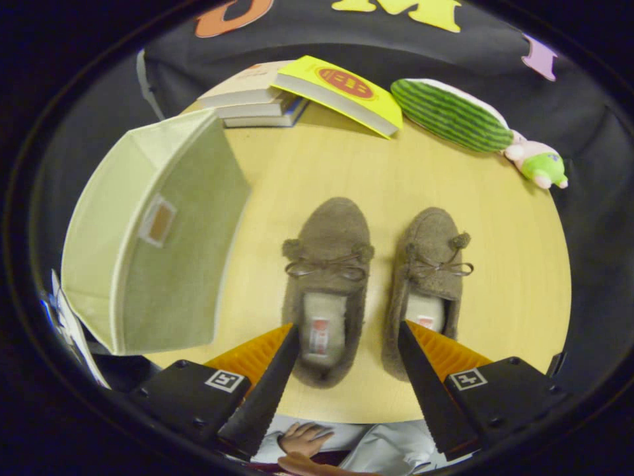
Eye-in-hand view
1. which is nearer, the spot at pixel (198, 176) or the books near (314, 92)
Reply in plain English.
Of the spot at pixel (198, 176) and the books near (314, 92), the lower depth value goes to the spot at pixel (198, 176).
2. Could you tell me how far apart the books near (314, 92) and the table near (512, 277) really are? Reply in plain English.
The table near (512, 277) lies at a distance from the books near (314, 92) of about 20.5 inches.
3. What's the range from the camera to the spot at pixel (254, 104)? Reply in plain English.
The z-distance from the camera to the spot at pixel (254, 104) is 12.5 inches.
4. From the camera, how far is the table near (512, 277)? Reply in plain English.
The range from the camera to the table near (512, 277) is 9.7 inches.
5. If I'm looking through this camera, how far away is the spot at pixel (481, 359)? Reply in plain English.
The distance between the lens and the spot at pixel (481, 359) is 2.6 inches.
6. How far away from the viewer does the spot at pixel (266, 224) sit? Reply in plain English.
The camera sees the spot at pixel (266, 224) at a depth of 11.8 inches.
